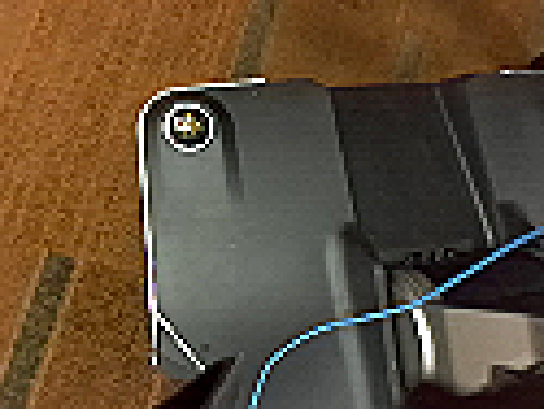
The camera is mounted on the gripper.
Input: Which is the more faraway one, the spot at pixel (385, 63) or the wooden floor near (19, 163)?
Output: spot at pixel (385, 63)
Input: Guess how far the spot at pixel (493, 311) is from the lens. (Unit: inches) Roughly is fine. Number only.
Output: 12
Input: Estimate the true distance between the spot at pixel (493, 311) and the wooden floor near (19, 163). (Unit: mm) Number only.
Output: 717
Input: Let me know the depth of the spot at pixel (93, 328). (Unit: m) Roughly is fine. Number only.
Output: 0.66
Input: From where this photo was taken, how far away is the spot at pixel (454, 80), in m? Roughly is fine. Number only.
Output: 0.53
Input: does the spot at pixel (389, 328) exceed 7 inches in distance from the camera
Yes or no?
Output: yes
